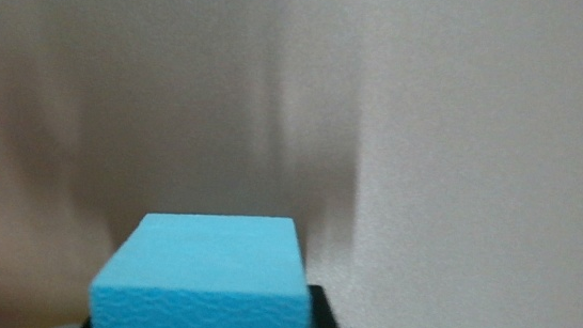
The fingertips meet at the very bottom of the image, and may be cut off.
Self-check: in my camera frame, up or down to aim at the blue block located at (204, 295)?
up
Where along the depth axis is the blue block located at (204, 295), counting from the camera?
11 cm
